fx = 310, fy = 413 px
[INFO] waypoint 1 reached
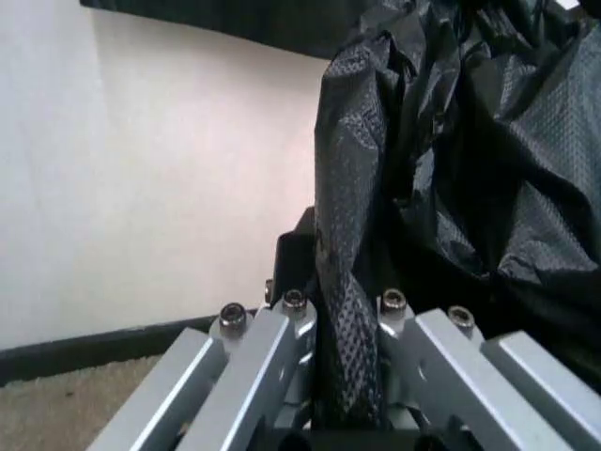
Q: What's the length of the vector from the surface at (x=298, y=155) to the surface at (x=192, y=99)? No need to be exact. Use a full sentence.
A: distance from the surface at (x=298, y=155) to the surface at (x=192, y=99) is roughly 160 mm
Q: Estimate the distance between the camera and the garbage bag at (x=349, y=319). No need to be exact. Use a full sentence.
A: The distance from the camera to the garbage bag at (x=349, y=319) is 86 mm.
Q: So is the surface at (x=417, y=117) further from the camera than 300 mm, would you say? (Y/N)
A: N
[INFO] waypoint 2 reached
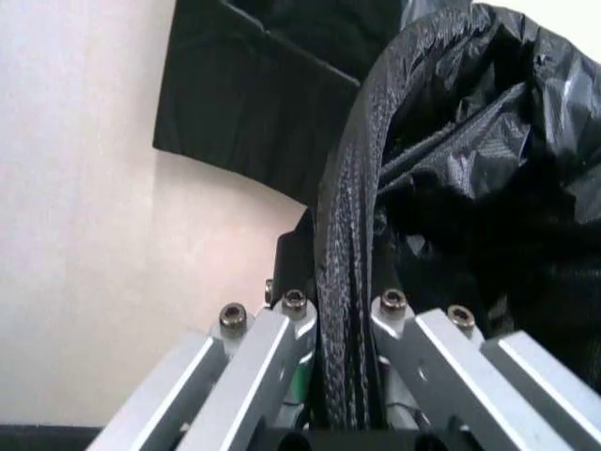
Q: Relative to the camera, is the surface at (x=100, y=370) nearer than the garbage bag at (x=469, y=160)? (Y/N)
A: N
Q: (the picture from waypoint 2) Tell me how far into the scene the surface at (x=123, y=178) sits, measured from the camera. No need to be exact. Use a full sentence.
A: The z-distance from the camera to the surface at (x=123, y=178) is 340 mm.
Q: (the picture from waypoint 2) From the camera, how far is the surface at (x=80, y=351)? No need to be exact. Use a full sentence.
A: The surface at (x=80, y=351) lies at roughly 402 mm from the camera.
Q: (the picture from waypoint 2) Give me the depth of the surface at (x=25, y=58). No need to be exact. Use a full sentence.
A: The camera's distance to the surface at (x=25, y=58) comes out to 282 mm.
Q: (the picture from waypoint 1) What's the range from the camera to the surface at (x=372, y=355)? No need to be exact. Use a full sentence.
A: Looking through the camera, the surface at (x=372, y=355) is about 84 mm away.
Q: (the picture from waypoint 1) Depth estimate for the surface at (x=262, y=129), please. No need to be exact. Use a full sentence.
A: Looking through the camera, the surface at (x=262, y=129) is about 413 mm away.
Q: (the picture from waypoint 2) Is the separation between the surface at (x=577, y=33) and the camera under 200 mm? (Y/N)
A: N
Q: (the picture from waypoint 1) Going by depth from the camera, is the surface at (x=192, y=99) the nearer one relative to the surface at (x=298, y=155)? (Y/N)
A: Y
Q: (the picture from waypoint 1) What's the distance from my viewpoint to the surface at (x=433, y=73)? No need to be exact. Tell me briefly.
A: The scene depth at the surface at (x=433, y=73) is 126 mm.
